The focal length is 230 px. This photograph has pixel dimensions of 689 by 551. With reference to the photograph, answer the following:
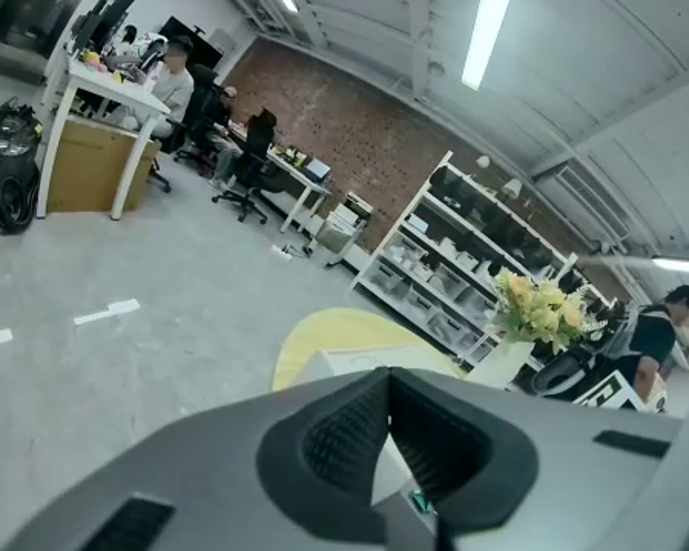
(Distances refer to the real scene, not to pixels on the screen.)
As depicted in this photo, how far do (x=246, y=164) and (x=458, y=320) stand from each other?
299.5 centimetres

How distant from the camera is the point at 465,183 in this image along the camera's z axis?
2.21 metres

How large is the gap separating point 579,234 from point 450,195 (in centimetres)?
211.0

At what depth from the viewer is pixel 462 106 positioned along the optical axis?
2.44 metres

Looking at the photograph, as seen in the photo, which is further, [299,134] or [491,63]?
[299,134]

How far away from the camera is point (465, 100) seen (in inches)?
89.90

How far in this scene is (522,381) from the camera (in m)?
2.49

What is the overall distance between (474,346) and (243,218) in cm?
293.9

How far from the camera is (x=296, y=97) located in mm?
3276

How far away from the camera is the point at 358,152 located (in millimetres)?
3116

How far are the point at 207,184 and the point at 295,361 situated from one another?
3.17 meters

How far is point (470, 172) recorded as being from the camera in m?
2.70

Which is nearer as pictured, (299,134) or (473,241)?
(473,241)

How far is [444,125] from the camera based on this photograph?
264.0 cm

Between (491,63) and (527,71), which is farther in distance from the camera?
(491,63)

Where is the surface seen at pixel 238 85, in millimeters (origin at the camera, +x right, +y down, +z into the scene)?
(-2220, -3611, 3569)

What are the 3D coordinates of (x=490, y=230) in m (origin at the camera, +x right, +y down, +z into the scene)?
(1.631, -0.488, 2.244)

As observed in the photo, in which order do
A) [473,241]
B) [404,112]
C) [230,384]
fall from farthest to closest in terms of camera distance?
1. [404,112]
2. [473,241]
3. [230,384]

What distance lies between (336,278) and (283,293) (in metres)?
1.03

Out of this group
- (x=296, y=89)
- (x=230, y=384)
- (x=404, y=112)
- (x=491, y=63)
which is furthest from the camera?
(x=296, y=89)

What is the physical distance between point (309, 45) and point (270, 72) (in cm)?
86.8

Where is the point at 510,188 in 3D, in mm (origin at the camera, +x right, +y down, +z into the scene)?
(1854, -981, 2081)

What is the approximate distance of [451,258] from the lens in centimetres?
244.8
